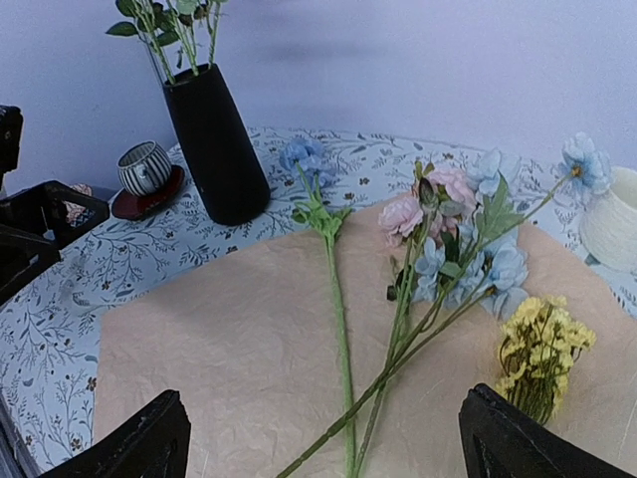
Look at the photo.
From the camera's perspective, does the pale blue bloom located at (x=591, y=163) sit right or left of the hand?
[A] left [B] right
[B]
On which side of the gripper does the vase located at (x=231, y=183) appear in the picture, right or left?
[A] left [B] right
[A]
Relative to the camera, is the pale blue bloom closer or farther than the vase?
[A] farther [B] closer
[B]
